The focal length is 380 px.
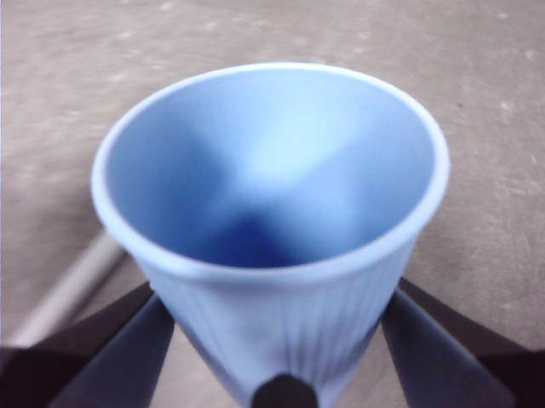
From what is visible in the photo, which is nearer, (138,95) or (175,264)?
(175,264)

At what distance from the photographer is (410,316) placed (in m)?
0.105

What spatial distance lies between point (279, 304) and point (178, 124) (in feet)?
0.212

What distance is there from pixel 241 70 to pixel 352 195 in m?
0.051

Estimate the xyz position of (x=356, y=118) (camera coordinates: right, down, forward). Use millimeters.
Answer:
(22, -24, 108)

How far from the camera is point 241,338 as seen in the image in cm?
7.6

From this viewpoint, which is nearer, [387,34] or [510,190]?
[510,190]

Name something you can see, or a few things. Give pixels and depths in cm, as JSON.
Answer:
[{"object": "cup", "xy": [272, 213], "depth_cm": 14.0}, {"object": "pale grey bar", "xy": [69, 290], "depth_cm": 27.3}]

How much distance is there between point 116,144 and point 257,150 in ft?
0.160

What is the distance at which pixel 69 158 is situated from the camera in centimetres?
34.9

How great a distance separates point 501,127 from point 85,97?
1.304ft

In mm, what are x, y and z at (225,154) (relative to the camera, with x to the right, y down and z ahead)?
(-17, -16, 123)

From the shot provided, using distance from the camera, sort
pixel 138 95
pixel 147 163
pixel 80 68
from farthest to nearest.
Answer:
pixel 80 68
pixel 138 95
pixel 147 163

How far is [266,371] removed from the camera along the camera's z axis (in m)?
0.088

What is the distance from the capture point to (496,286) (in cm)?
25.1

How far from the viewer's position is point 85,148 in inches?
13.96

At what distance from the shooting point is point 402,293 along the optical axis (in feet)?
0.361

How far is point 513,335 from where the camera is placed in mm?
233
